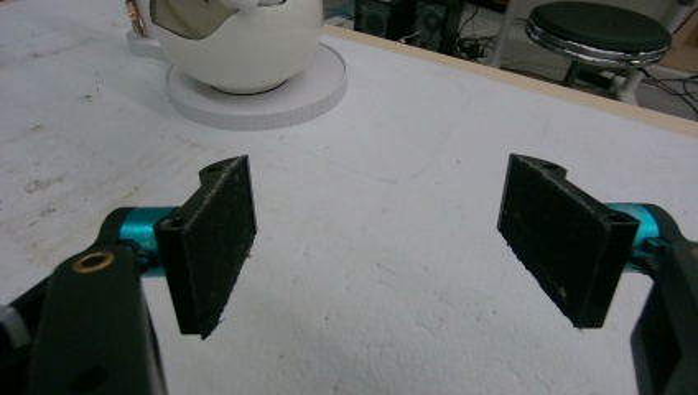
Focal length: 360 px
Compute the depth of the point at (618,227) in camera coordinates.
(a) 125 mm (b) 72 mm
b
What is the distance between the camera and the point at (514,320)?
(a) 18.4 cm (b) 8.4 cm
a
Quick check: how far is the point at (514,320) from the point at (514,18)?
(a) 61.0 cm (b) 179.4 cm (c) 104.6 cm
b
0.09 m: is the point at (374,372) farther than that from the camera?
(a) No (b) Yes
b
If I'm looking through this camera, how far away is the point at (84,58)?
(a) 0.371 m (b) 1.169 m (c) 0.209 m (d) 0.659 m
a
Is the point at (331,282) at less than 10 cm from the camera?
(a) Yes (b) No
b
